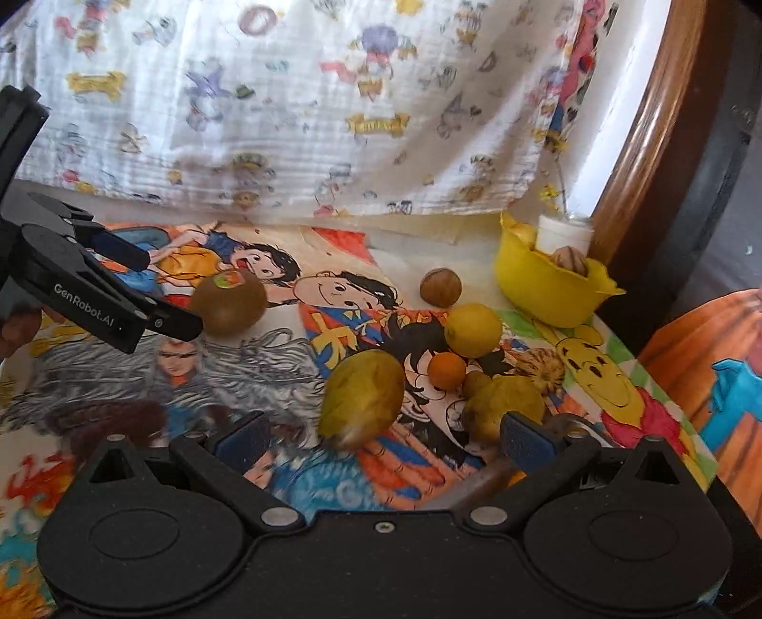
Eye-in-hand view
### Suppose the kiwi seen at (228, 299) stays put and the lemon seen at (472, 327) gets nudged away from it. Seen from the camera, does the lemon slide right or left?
Right.

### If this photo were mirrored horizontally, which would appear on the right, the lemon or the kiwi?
The kiwi.

